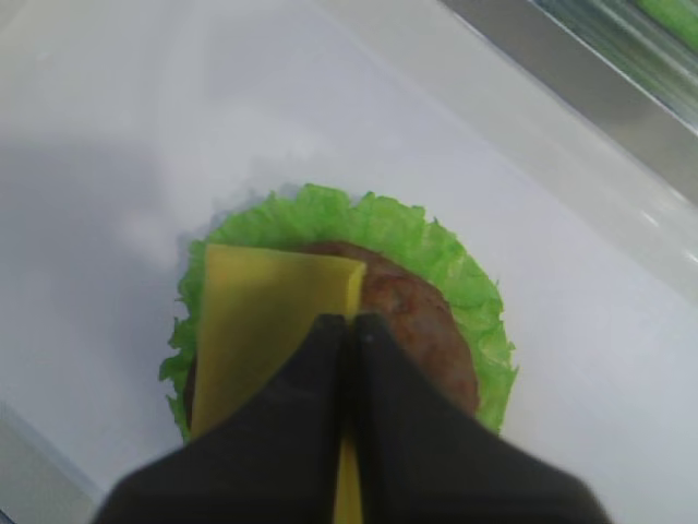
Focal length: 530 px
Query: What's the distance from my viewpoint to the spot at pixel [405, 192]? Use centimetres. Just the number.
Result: 20.5
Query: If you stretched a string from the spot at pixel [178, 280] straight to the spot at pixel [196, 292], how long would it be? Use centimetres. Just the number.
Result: 2.9
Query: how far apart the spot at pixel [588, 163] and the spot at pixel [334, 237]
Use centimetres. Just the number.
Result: 10.2
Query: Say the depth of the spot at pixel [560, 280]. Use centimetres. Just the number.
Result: 20.1
